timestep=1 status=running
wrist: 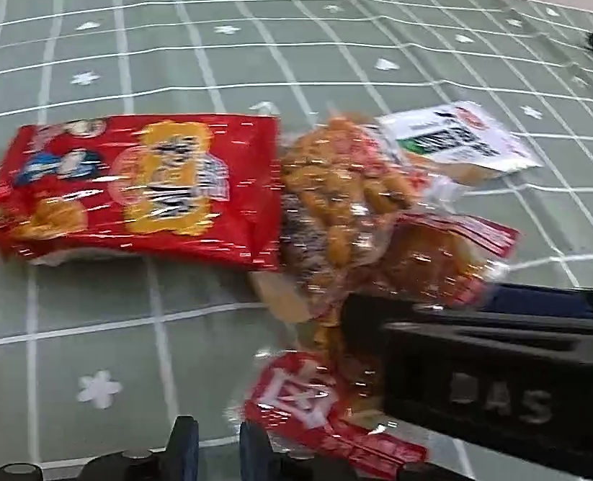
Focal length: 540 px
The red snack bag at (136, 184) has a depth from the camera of one hundred ninety-eight millimetres.
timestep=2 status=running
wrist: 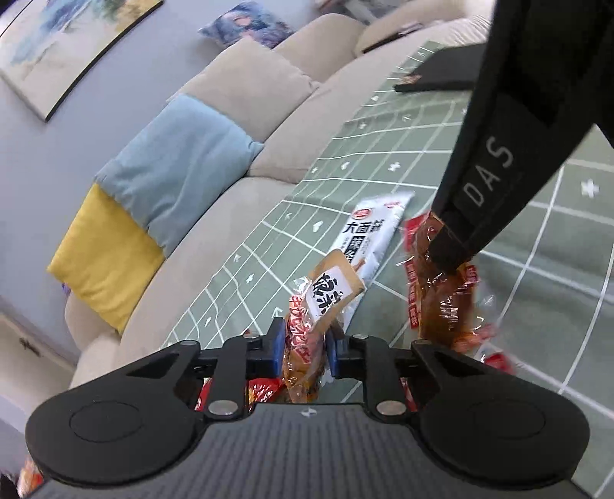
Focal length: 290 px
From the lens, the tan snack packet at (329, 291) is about one hundred thirty-nine millimetres away.
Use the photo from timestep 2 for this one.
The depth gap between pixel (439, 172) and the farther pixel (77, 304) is six hundred eighty-eight millimetres.
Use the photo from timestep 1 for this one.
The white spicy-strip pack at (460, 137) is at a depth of two hundred eighty-three millimetres.
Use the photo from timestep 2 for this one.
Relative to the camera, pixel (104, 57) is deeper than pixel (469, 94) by five hundred sixty-two millimetres.
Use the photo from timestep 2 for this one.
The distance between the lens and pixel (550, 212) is one hundred eighteen millimetres.
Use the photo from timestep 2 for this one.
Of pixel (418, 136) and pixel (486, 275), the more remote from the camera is pixel (418, 136).
